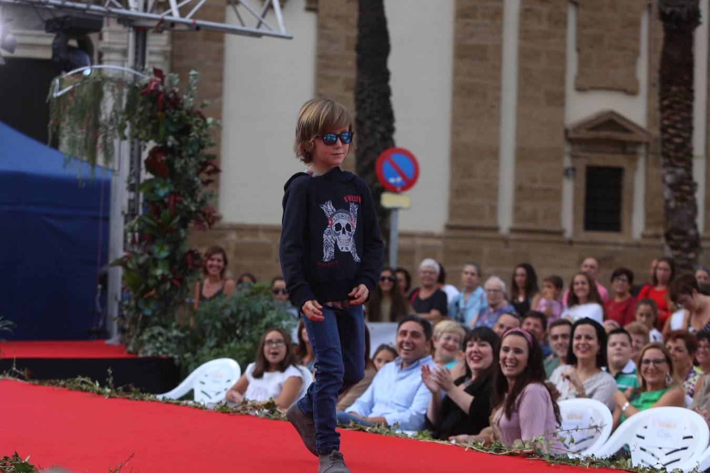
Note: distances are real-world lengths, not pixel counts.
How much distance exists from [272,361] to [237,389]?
1.22 ft

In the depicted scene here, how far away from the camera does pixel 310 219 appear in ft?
15.6

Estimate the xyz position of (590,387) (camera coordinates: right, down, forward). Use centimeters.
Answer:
(168, 107, 770)

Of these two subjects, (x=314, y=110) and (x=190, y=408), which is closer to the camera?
(x=314, y=110)

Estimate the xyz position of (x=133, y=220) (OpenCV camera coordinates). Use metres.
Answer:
(-2.33, -0.17, 11.41)

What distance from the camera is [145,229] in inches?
435

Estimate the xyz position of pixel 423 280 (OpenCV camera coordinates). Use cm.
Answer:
(76, 50, 1217)

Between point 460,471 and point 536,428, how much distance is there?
1.28 m

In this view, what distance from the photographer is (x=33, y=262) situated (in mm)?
12633

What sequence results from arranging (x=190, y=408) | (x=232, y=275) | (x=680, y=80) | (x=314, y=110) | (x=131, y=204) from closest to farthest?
(x=314, y=110)
(x=190, y=408)
(x=131, y=204)
(x=680, y=80)
(x=232, y=275)

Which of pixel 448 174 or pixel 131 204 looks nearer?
pixel 131 204

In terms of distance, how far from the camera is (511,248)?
21.5 m

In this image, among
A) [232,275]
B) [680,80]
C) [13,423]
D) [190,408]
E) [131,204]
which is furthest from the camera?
[232,275]

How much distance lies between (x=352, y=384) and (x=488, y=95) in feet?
55.4

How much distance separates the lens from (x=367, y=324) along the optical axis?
10.9 metres

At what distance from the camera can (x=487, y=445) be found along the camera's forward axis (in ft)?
19.6

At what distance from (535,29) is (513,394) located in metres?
16.4

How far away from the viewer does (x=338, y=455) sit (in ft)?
15.3

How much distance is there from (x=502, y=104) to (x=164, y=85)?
38.1ft

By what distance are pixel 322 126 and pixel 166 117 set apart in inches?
256

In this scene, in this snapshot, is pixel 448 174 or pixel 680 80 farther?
pixel 448 174

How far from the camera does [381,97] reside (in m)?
17.2

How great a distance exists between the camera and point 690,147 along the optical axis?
54.2ft
